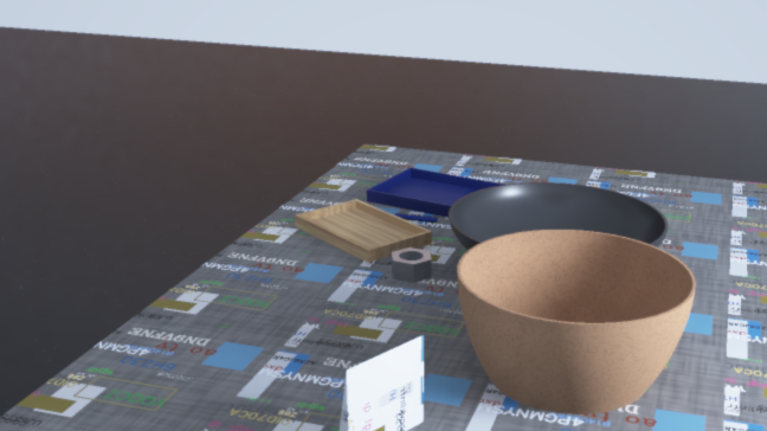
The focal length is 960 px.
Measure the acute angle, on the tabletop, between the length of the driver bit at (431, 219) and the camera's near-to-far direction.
72 degrees
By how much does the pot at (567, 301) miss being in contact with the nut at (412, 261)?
0.11m
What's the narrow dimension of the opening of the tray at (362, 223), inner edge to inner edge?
0.07m
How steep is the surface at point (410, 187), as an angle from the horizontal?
0 degrees
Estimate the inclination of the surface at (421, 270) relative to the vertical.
0 degrees
